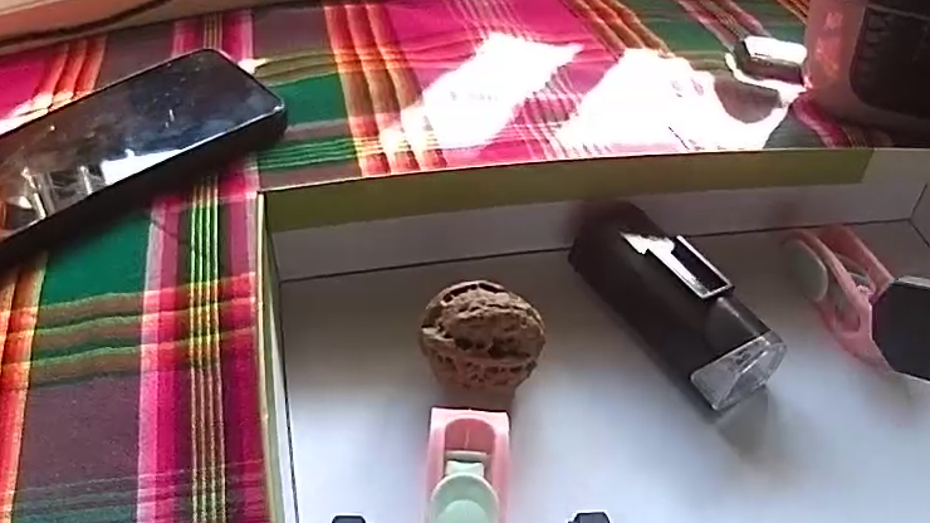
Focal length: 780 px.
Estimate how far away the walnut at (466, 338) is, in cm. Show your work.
True span ≈ 3.1 cm
Opposite edges: (420, 338), (546, 338)
Span in pixels = 546 - 420 = 126 px
Depth = focal length * true span / span in pixels = 780 * 3.1 / 126 = 19.2 cm
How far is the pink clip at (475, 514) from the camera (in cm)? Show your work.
True span ≈ 1.7 cm
Opposite edges: (425, 513), (506, 515)
Span in pixels = sqrt((506 - 425)^2 + (515 - 513)^2) = 81 px
Depth = focal length * true span / span in pixels = 780 * 1.7 / 81 = 16.4 cm
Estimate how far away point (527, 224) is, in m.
0.229
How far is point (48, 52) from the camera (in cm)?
33.2
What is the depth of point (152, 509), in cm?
17.8
